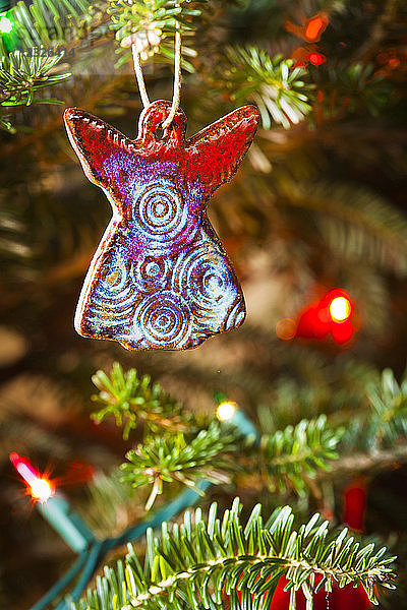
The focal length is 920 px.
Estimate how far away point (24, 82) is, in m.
0.265
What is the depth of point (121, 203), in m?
0.296
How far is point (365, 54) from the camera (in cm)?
35.3
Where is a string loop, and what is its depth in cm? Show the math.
Position in the image: (176, 77)
Edges: (164, 131), (177, 20)
Span in the image = sqrt((177 - 164)^2 + (131 - 20)^2) = 112 px
Physical span ≈ 3.5 cm
Depth = focal length * physical span / span in the image = 920 * 3.5 / 112 = 28.8 cm
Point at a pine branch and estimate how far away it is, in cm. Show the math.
Position in the image: (238, 562)
Edges: (73, 605), (385, 550)
Span in the image = sqrt((385 - 73)^2 + (605 - 550)^2) = 317 px
Physical span ≈ 8.9 cm
Depth = focal length * physical span / span in the image = 920 * 8.9 / 317 = 25.8 cm
